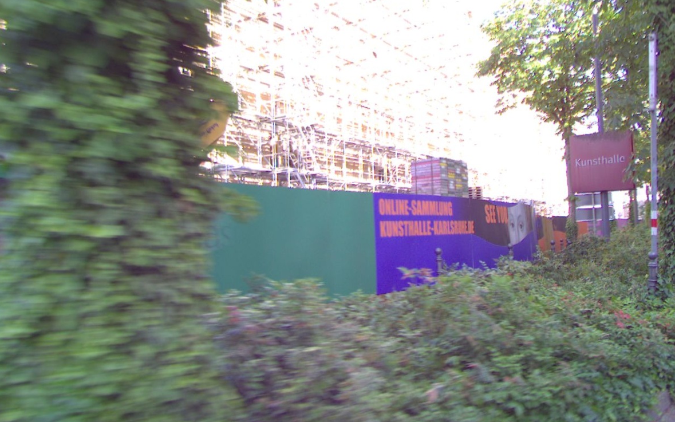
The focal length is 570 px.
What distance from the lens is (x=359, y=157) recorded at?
28.4 metres

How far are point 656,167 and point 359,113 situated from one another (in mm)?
20902

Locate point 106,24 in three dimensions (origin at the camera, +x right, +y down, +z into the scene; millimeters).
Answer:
(-787, -613, 1951)

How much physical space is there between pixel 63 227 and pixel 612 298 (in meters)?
6.72

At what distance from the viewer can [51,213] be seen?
1.94 metres

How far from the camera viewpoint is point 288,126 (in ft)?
73.5

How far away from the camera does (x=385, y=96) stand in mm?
34320

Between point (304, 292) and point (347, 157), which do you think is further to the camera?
point (347, 157)

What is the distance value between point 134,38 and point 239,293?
4.44 m

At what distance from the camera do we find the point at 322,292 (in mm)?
6691

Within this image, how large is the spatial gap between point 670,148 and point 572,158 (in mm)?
6520

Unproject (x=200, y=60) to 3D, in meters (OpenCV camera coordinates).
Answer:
(-0.57, -0.61, 2.40)

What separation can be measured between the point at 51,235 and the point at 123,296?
349cm

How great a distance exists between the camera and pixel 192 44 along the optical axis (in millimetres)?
2411

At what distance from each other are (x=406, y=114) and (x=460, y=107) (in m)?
9.64

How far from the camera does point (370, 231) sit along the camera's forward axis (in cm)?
821

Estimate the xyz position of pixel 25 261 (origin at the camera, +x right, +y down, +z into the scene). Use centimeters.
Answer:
(-105, 16, 193)

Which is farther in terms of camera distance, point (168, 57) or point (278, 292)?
point (278, 292)

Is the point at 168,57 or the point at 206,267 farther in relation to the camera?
the point at 206,267

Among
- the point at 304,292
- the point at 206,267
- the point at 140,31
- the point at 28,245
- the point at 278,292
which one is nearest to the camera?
the point at 28,245

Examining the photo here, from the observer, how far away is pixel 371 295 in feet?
26.5

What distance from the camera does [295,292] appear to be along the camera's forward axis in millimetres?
6971

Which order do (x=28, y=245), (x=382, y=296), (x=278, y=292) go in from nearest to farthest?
(x=28, y=245), (x=278, y=292), (x=382, y=296)
